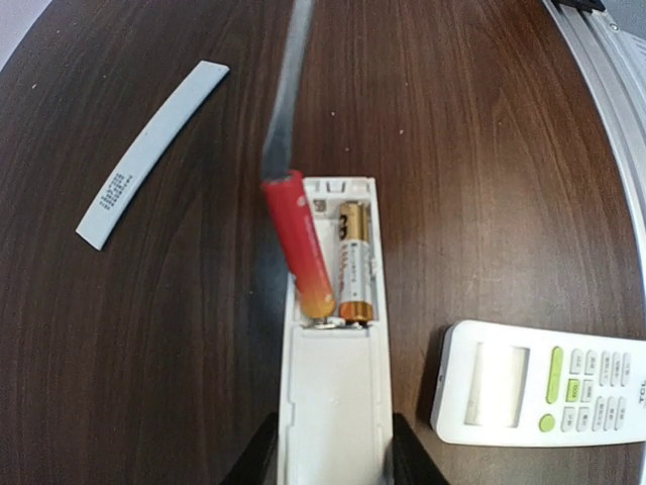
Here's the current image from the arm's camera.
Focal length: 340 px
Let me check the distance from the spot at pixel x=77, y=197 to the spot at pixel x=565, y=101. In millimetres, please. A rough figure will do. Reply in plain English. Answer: Measured in 3D, the distance from the spot at pixel x=77, y=197 to the spot at pixel x=565, y=101 is 355 millimetres.
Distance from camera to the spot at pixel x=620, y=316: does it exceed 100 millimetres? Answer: yes
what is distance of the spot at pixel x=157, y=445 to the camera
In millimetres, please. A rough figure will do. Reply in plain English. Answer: From the viewpoint of this photo, the spot at pixel x=157, y=445 is 145 millimetres away.
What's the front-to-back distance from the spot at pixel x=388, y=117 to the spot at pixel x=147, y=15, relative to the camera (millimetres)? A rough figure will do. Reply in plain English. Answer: The spot at pixel x=147, y=15 is farther from the camera than the spot at pixel x=388, y=117 by 67 millimetres.
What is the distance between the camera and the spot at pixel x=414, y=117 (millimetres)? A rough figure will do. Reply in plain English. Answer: Along the camera's viewing axis, the spot at pixel x=414, y=117 is 188 millimetres out.
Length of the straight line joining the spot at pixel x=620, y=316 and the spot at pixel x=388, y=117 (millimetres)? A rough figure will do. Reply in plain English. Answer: Measured point to point, the spot at pixel x=620, y=316 and the spot at pixel x=388, y=117 are 181 millimetres apart.
